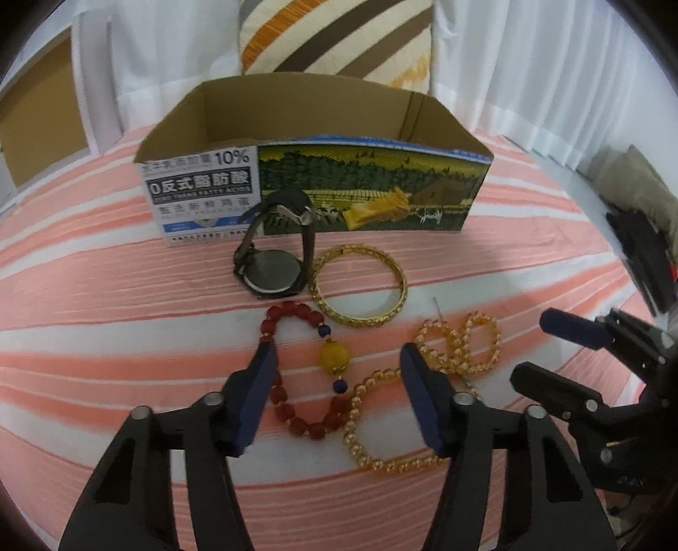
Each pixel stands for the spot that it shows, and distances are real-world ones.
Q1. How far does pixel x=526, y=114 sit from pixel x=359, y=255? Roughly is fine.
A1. 77 cm

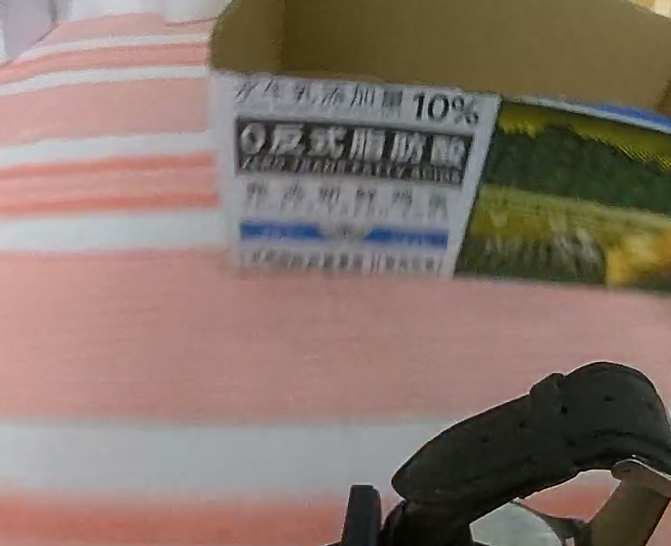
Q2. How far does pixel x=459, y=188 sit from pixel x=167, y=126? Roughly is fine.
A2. 18 cm

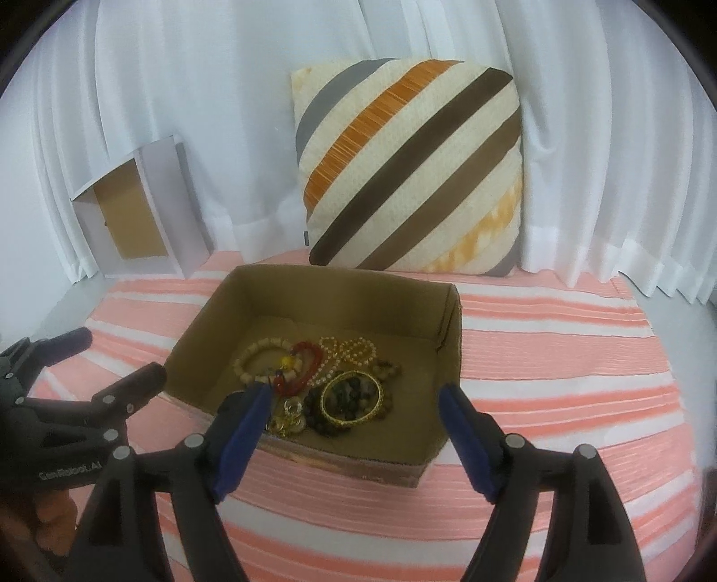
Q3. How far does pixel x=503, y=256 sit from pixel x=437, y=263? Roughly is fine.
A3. 12 cm

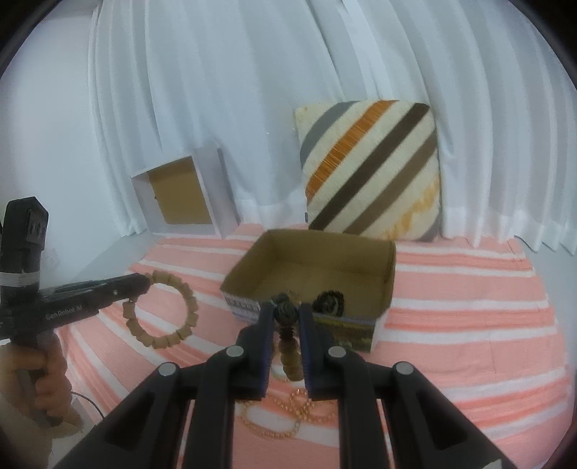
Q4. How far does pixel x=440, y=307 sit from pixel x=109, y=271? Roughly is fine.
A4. 107 cm

